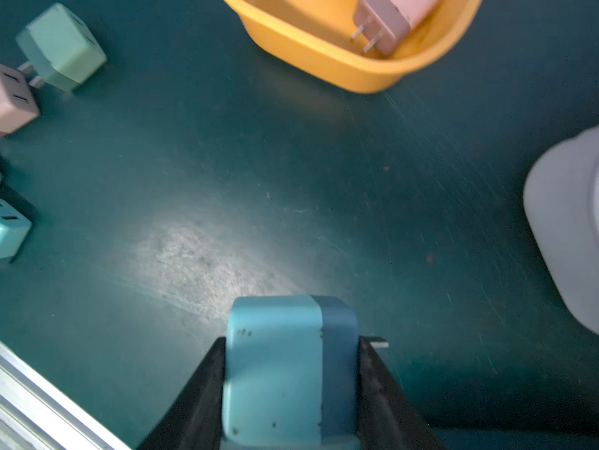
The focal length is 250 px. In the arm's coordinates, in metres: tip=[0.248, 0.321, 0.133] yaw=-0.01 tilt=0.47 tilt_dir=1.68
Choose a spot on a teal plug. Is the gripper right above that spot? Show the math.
Teal plug: pixel (273, 370)
Going straight down, the gripper lands at: (294, 360)
Offset right in the image ~ -0.007 m
Offset up in the image ~ 0.003 m
Image right, in the arm's axes = (cos(yaw), sin(yaw)) = (cos(-0.01), sin(-0.01)) = (1.000, -0.010)
Image up, in the arm's axes = (-sin(yaw), cos(yaw)) = (0.010, 1.000)
Move = offset right * image right + offset up * image up = -0.007 * (1.000, -0.010) + 0.003 * (0.010, 1.000) = (-0.007, 0.003) m
Target = tip + move = (0.248, 0.321) + (-0.007, 0.003) = (0.241, 0.324) m
Length of the move = sqrt((-0.007)**2 + 0.003**2) = 0.008 m
Lined up (within 0.02 m)? 0.008 < 0.02, so yes
